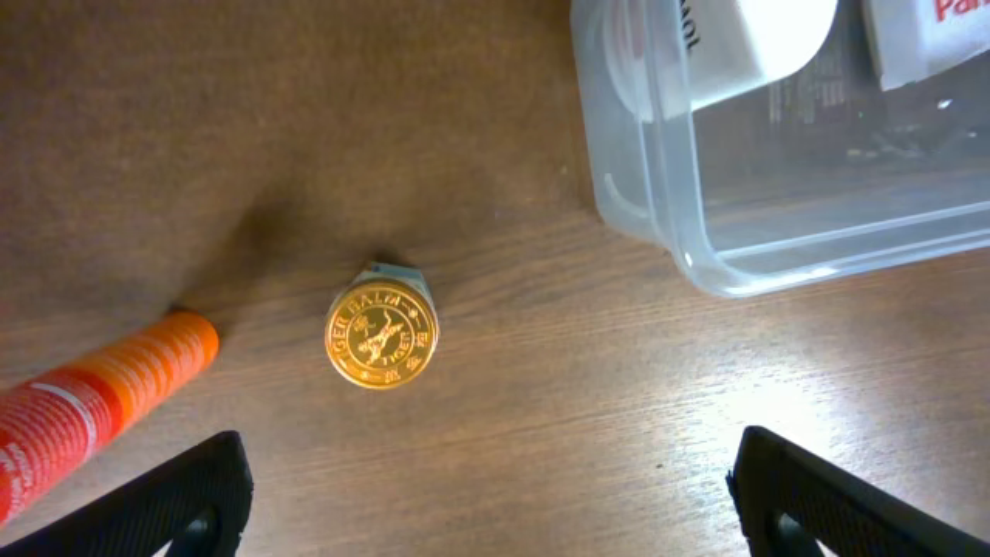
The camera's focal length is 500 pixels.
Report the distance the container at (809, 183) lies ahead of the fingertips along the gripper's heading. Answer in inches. 6.7 in in the pointing direction.
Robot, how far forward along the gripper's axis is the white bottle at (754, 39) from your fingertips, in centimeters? Something like 7.4 cm.
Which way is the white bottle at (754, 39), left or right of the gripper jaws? Hmm, right.
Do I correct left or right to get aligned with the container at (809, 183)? Going by the photo, right.
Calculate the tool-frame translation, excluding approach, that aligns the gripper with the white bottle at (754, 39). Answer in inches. Shift 2.7 in right and 2.8 in up.
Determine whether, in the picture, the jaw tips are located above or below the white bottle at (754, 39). In the picture, the jaw tips are below the white bottle at (754, 39).
